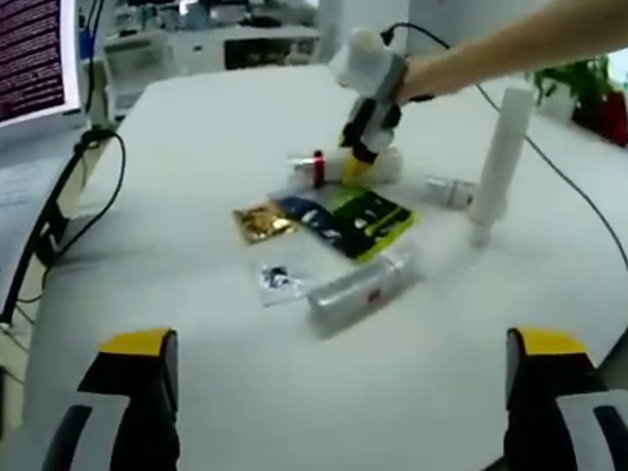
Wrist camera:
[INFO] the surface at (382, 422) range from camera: 20.2 centimetres
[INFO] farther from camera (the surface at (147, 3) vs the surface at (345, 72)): The surface at (147, 3)
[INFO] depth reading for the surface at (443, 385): 22.0 centimetres
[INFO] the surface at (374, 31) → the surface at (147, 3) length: 586.8 centimetres
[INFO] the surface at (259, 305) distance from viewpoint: 28.5 centimetres
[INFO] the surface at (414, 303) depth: 28.6 centimetres
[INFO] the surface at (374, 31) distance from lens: 28.7 centimetres
